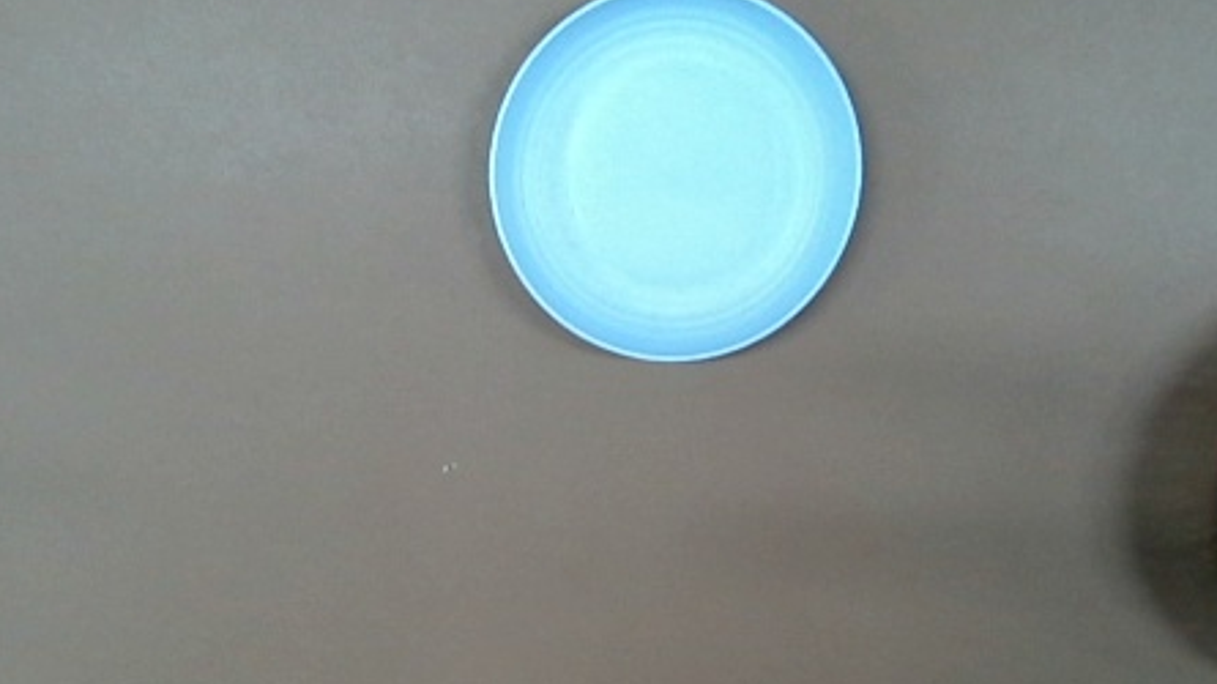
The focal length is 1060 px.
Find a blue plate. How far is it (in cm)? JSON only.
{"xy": [674, 162], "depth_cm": 58.6}
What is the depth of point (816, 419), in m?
0.618
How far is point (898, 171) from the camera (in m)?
0.585
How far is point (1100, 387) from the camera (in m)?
0.606
